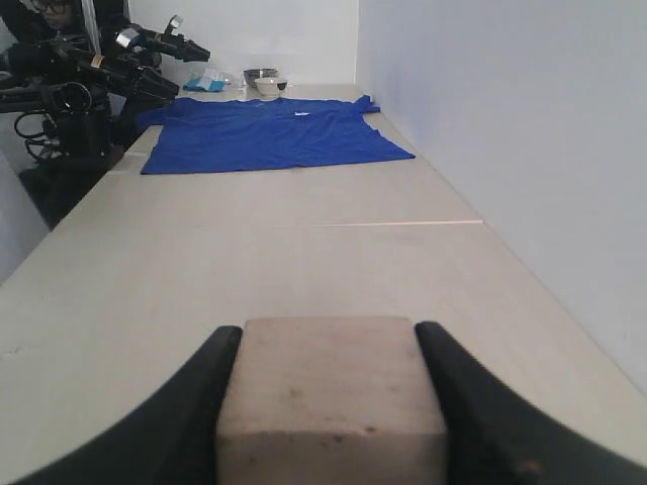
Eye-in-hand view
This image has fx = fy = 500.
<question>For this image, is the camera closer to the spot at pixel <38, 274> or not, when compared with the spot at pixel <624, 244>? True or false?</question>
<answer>false</answer>
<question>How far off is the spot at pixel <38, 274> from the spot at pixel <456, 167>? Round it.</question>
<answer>73 cm</answer>
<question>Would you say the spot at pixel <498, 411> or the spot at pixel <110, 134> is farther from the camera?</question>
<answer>the spot at pixel <110, 134></answer>
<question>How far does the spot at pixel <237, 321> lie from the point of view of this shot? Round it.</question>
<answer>58 cm</answer>
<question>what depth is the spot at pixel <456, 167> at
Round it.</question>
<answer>97 cm</answer>
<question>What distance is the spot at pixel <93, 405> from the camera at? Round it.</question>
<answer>46 cm</answer>
